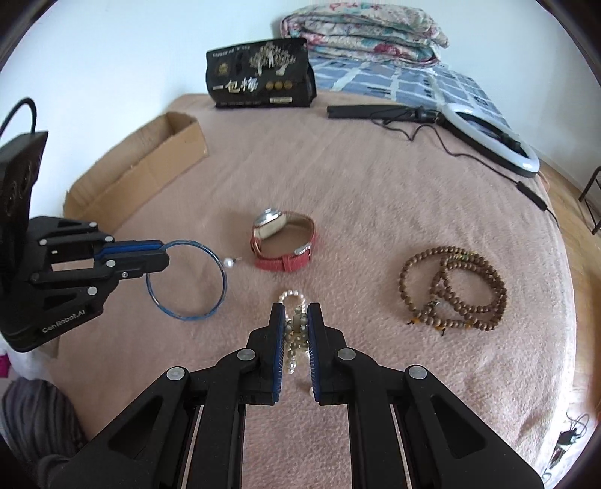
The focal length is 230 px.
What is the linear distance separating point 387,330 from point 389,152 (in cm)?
24.2

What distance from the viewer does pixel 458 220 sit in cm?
20.8

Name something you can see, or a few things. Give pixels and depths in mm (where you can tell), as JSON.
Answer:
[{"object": "pearl necklace", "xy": [295, 331]}, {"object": "brown bead mala", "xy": [455, 289], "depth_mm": 168}, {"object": "open cardboard box", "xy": [138, 176], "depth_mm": 249}, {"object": "black snack bag", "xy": [260, 73], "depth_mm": 357}, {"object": "red-strapped watch", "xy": [284, 240], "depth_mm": 216}, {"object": "ring light", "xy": [492, 137]}]

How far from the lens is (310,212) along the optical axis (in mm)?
233

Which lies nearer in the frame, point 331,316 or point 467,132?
point 331,316

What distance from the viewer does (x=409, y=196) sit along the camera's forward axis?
0.765ft

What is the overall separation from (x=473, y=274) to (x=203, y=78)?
2.911 feet

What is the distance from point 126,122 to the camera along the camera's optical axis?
0.43 metres

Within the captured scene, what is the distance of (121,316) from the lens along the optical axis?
0.19 metres

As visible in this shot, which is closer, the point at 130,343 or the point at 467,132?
the point at 130,343

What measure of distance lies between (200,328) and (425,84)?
0.89 m

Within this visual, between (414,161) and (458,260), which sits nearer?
(458,260)

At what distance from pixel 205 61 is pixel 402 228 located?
830 mm

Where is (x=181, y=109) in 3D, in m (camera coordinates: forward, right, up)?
(0.504, -0.322, 0.396)

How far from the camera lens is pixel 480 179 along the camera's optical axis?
24.4 cm

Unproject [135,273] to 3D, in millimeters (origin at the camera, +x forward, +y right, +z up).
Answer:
(134, -113, -16)

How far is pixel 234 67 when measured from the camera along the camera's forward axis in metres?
0.36

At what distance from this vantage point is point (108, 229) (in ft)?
0.82
